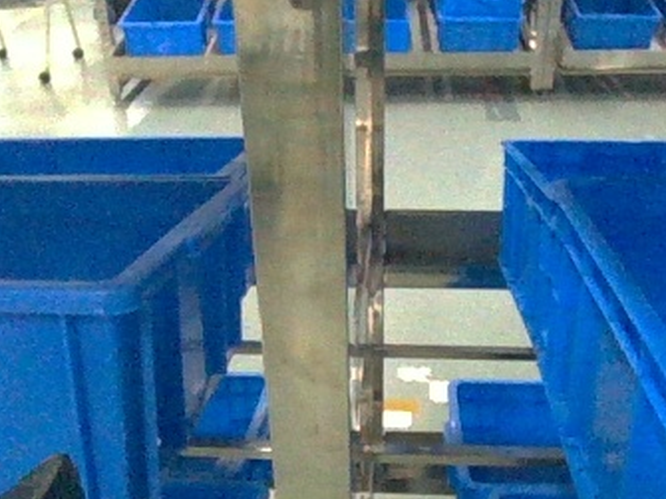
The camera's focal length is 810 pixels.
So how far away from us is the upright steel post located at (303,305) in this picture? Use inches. 12.8 in
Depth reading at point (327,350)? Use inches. 13.2 in
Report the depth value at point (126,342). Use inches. 18.1 in
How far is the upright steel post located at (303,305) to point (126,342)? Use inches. 6.8 in
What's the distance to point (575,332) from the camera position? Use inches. 22.0 in
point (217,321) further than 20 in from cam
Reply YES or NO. YES
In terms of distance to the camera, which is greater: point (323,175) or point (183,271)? point (183,271)
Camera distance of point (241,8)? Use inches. 10.9 in
